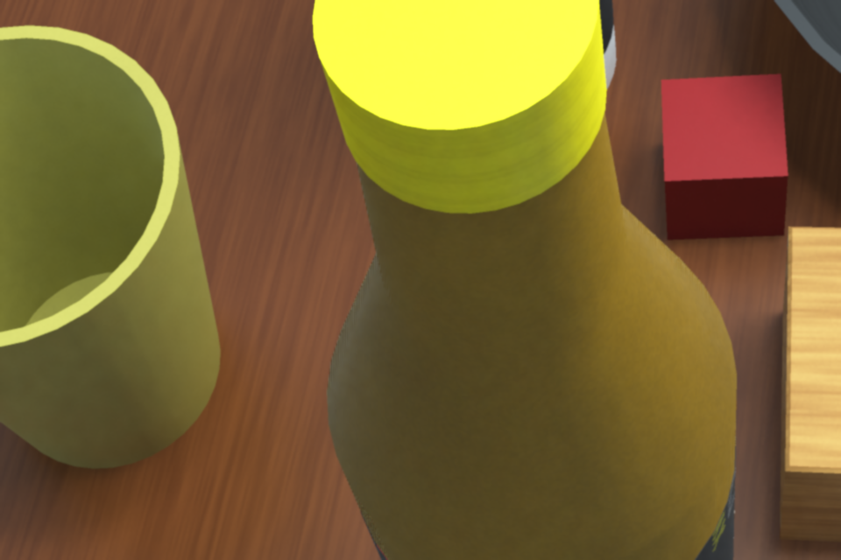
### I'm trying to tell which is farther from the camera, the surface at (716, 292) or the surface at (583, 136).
surface at (716, 292)

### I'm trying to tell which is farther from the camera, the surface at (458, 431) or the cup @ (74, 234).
cup @ (74, 234)

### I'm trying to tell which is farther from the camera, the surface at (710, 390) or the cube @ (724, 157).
cube @ (724, 157)

